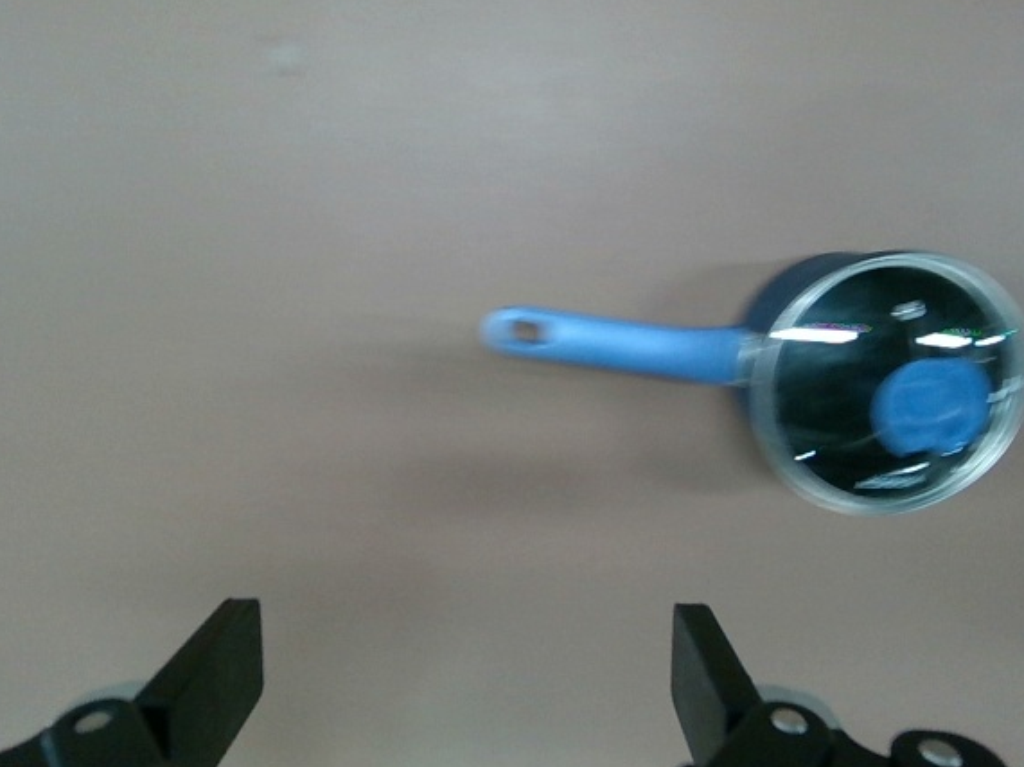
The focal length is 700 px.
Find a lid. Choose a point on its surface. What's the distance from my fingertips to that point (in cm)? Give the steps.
Where the fingertips would meet: at (470, 615), depth: about 16.4 cm
Lid: at (890, 376), depth: about 42.0 cm
Forward = object depth - fingertip depth = 42.0 - 16.4 = 25.6 cm
Right of the fingertips: about 23.8 cm
Down from the fingertips: about -4.8 cm
Total distance = sqrt(forward^2 + right^2 + down^2) = sqrt(25.6^2 + 23.8^2 + (-4.8)^2) = 35.3 cm
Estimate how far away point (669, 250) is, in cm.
50.9
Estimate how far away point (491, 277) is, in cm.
51.3
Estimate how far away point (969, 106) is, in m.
0.488
